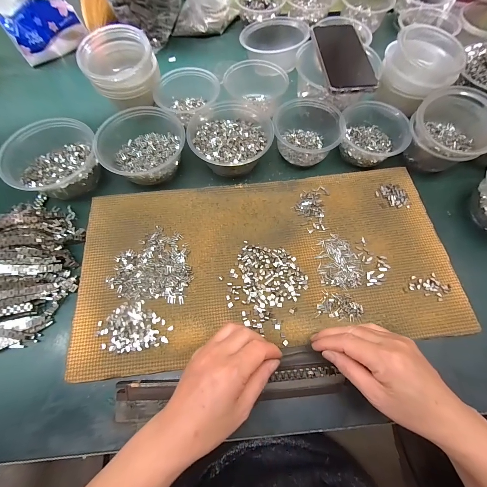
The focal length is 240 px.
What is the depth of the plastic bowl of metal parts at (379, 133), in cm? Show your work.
Edges: (342, 138), (411, 138)
Physical size ~ 12.0 cm
Apparent size = 411 - 342 = 69 px
Depth = focal length * physical size / apparent size = 240 * 12.0 / 69 = 41.7 cm
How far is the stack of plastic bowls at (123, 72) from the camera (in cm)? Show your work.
Edges: (120, 23), (120, 109)
Physical size ~ 14.9 cm
Apparent size = 109 - 23 = 86 px
Depth = focal length * physical size / apparent size = 240 * 14.9 / 86 = 41.6 cm
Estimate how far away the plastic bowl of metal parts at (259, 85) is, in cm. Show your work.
Edges: (224, 72), (281, 102)
Physical size ~ 12.4 cm
Apparent size = sqrt((281 - 224)**2 + (102 - 72)**2) = 64 px
Depth = focal length * physical size / apparent size = 240 * 12.4 / 64 = 46.5 cm
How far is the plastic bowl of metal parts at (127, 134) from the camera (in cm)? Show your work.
Edges: (93, 142), (185, 142)
Physical size ~ 15.1 cm
Apparent size = 185 - 93 = 92 px
Depth = focal length * physical size / apparent size = 240 * 15.1 / 92 = 39.4 cm
